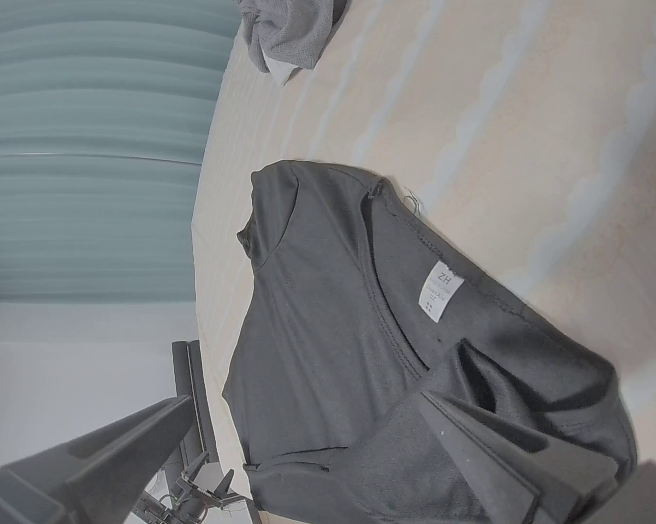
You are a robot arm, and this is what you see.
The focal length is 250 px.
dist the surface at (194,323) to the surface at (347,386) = 264.2 centimetres
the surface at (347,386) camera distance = 19.9 centimetres
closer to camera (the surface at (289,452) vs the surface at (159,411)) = the surface at (159,411)
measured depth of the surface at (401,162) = 17.1 centimetres
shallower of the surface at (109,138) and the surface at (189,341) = the surface at (109,138)
